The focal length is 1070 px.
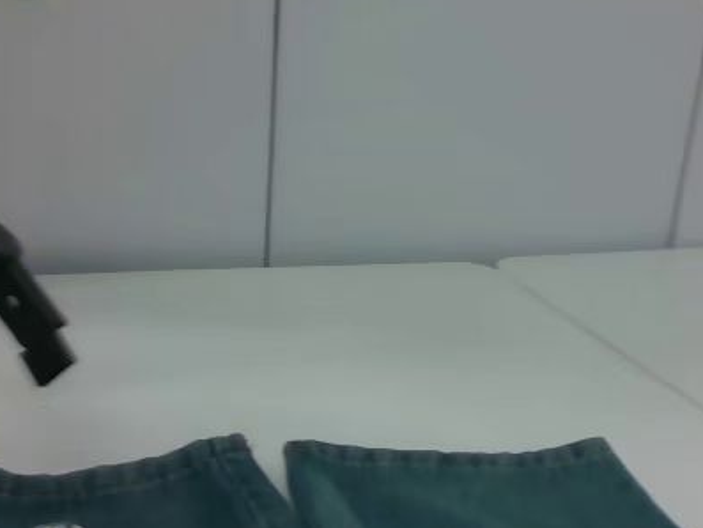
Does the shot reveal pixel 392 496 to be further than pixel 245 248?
No

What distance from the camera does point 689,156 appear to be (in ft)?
3.157

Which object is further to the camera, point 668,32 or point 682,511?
point 668,32

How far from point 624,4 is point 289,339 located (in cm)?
40.9

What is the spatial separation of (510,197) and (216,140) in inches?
10.28

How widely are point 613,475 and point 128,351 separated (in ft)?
1.017

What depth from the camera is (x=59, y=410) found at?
1.969 ft

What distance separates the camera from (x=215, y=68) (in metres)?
0.810

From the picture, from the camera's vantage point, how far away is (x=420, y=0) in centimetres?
83.8

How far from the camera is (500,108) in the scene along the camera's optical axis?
891mm

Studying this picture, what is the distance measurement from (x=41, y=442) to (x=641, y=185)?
0.600 m

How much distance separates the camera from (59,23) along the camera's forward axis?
767 mm

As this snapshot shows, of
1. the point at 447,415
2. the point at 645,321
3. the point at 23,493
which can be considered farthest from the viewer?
the point at 645,321

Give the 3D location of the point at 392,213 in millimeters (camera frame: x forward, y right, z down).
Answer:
(896, 34, -42)

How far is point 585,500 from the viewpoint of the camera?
0.539 meters

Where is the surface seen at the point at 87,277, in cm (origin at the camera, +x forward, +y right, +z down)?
(81.6, -20.0, 1.0)

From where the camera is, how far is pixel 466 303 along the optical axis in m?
0.817

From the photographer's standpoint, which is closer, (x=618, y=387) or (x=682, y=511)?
(x=682, y=511)

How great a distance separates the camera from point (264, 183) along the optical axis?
853 millimetres

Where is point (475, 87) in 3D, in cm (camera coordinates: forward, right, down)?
(87.7, 10.1, -14.3)

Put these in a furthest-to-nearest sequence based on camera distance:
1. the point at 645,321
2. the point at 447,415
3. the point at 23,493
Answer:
the point at 645,321 → the point at 447,415 → the point at 23,493

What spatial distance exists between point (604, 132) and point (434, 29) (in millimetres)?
185

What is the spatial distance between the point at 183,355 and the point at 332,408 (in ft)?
0.387
